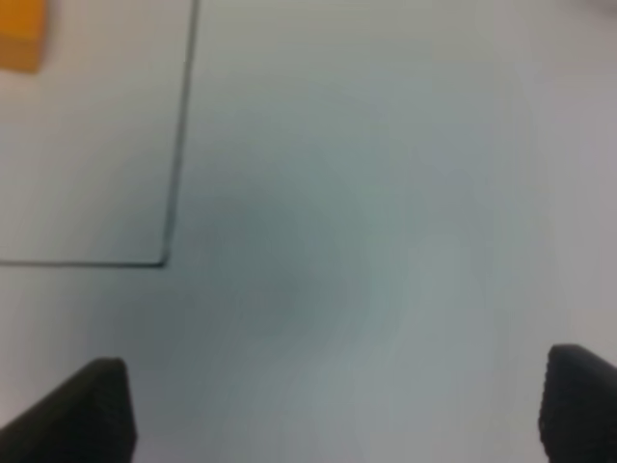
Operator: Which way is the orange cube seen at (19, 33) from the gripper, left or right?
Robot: left
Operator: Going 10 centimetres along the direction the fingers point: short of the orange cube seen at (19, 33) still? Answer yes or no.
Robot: yes
